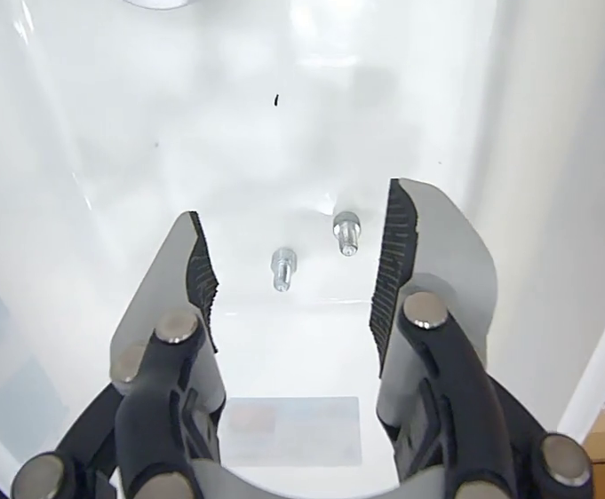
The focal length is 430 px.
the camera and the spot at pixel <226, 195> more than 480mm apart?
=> No
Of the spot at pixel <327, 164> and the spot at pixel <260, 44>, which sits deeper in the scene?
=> The spot at pixel <327, 164>
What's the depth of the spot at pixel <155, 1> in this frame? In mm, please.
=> ~136mm
